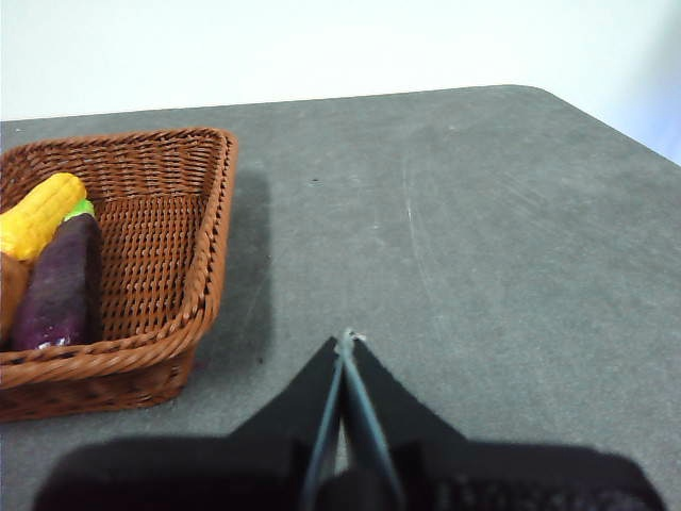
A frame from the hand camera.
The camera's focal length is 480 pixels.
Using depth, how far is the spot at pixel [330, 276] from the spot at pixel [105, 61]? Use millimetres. 505
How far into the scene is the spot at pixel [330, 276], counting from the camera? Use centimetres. 35.3
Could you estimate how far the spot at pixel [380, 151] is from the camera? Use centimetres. 54.4
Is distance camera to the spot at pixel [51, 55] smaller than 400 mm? nope
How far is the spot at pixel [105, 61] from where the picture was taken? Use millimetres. 642
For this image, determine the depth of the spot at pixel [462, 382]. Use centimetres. 27.0
